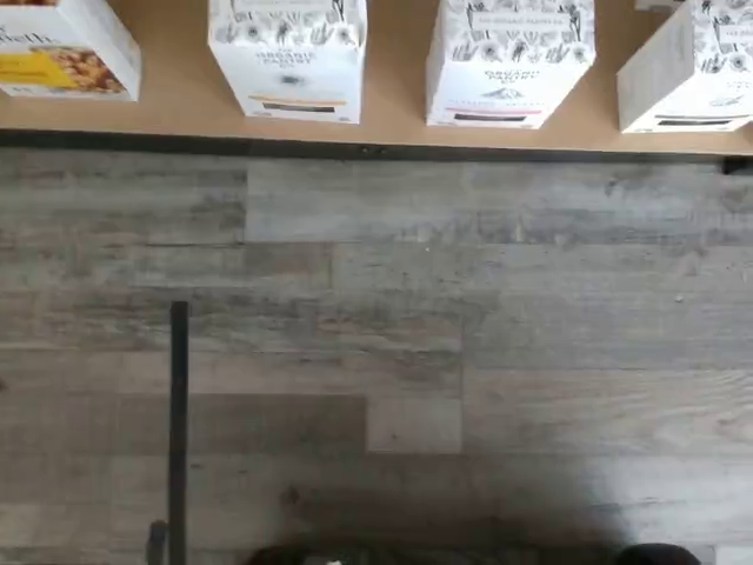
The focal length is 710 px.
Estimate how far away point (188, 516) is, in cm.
77.3
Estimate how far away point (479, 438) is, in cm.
78.8
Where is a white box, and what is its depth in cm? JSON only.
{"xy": [291, 55], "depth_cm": 57.9}
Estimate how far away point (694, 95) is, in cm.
62.7
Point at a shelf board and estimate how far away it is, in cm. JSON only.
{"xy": [186, 97], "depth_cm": 73.7}
